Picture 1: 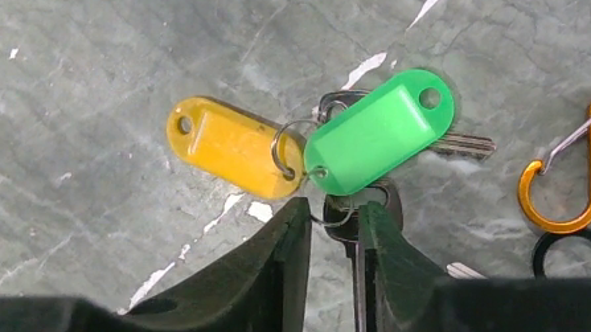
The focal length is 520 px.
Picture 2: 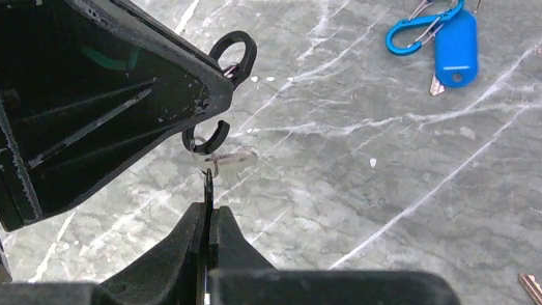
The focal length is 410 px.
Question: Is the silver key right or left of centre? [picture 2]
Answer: right

